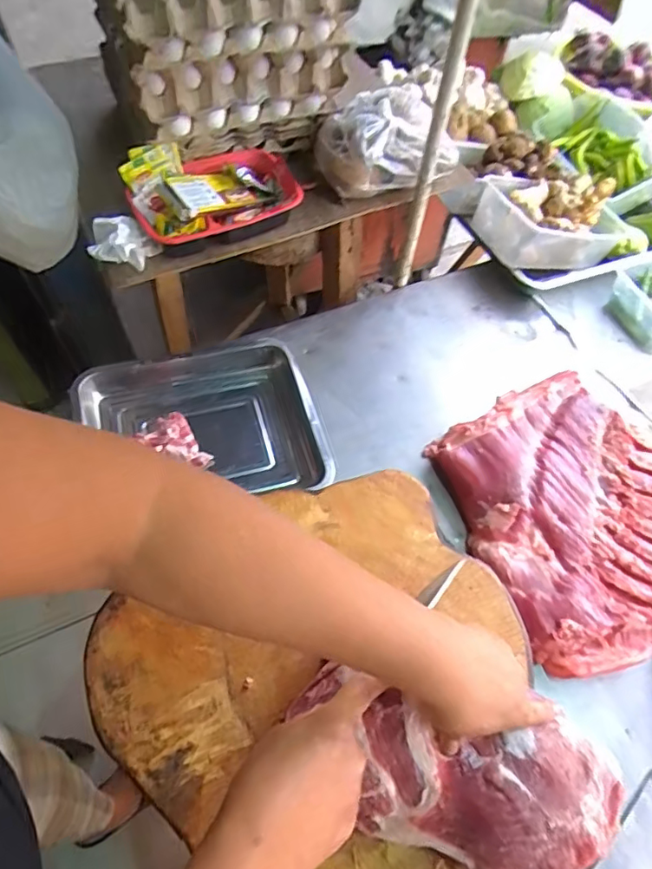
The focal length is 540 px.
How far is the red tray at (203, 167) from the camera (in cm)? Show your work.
Edge pixels: (134, 218), (292, 173)
Actual span ~ 22.2 cm
Span in the image = sqrt((292 - 134)**2 + (218 - 173)**2) = 164 px
Depth = focal length * actual span / span in the image = 540 * 22.2 / 164 = 73.1 cm
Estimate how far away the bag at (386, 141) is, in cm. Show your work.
Edge pixels: (322, 176), (447, 135)
Actual span ~ 18.3 cm
Span in the image = sqrt((447 - 322)**2 + (176 - 135)**2) = 132 px
Depth = focal length * actual span / span in the image = 540 * 18.3 / 132 = 74.9 cm
